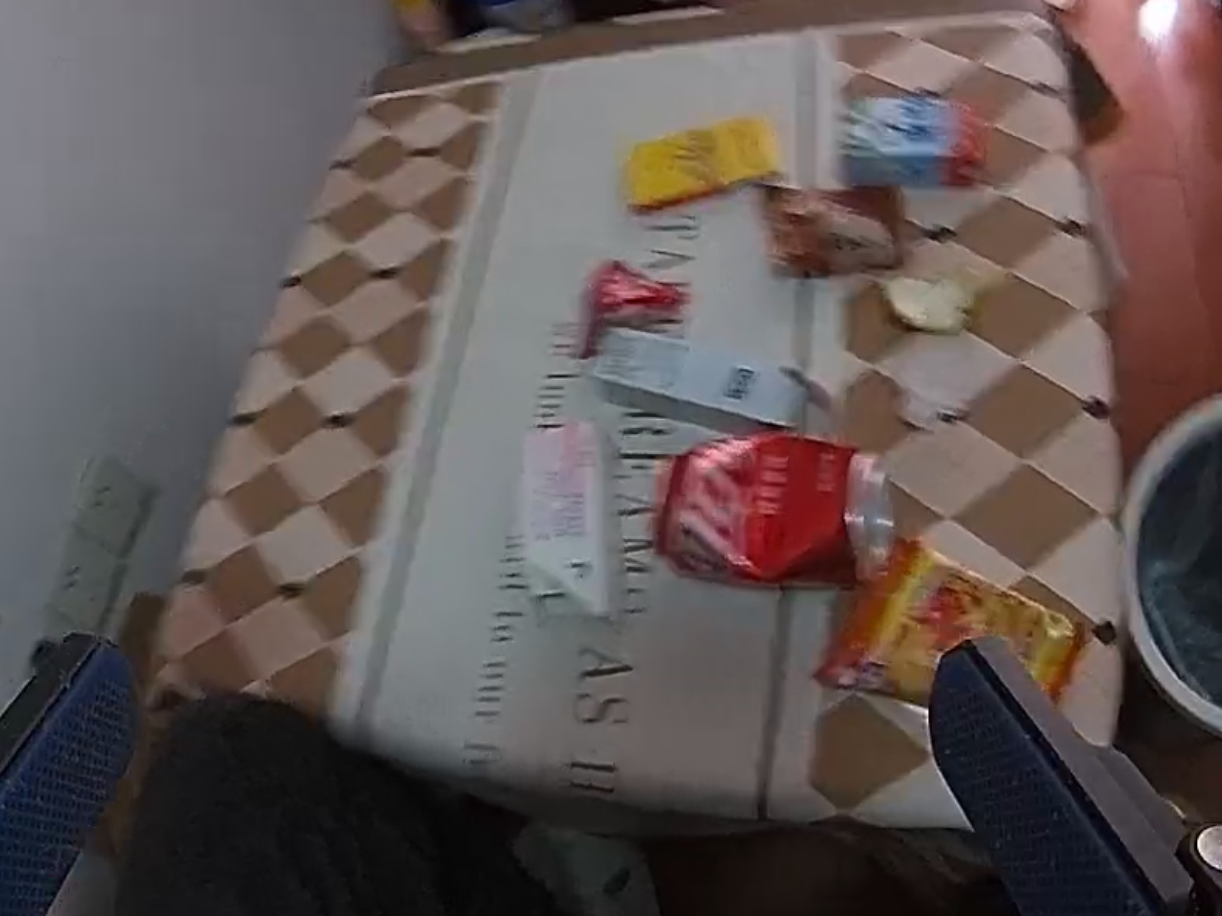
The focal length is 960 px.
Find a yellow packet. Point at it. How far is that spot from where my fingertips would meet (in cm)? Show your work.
Where the fingertips would meet: pixel (540, 635), depth ≈ 12.9 cm
Yellow packet: pixel (703, 164), depth ≈ 62.3 cm
Forward = object depth - fingertip depth = 62.3 - 12.9 = 49.4 cm
Right of the fingertips ≈ 11.4 cm
Down from the fingertips ≈ -17.6 cm
Straight-line distance = √(forward² + right² + down²) = √(49.4² + 11.4² + (-17.6)²) = 53.7 cm
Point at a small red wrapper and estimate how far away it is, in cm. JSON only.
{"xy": [626, 295], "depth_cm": 56.3}
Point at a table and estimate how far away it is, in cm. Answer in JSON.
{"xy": [294, 434], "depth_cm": 65.5}
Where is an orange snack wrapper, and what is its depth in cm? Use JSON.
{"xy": [950, 620], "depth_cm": 41.7}
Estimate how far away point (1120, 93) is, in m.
1.047
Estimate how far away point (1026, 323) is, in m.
0.489
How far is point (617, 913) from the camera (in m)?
0.728
